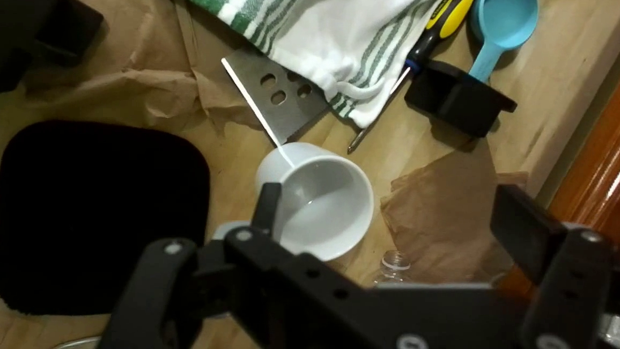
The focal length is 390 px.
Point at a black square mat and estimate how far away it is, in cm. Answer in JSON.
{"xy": [100, 215], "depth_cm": 32.7}
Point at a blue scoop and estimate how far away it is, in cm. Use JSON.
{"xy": [512, 11], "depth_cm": 39.8}
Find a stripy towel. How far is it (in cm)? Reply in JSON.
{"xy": [341, 22], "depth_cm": 35.4}
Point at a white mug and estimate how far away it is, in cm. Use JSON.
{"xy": [336, 204], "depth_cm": 33.3}
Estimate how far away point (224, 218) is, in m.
0.369
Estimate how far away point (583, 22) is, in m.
0.449
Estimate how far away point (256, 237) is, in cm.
11.4
